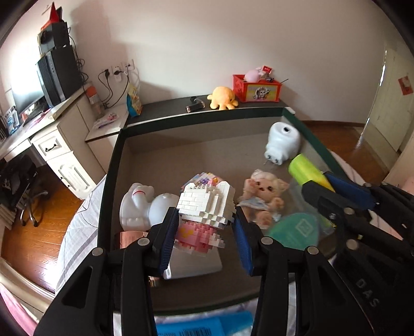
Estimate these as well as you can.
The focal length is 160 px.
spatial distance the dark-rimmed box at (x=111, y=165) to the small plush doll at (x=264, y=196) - 174 millimeters
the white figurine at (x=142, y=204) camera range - 137 millimeters
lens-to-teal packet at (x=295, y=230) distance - 125 millimeters
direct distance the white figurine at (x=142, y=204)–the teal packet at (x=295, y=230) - 146 millimeters
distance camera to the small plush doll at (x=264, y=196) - 148 millimeters
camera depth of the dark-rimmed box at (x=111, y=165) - 168 millimeters
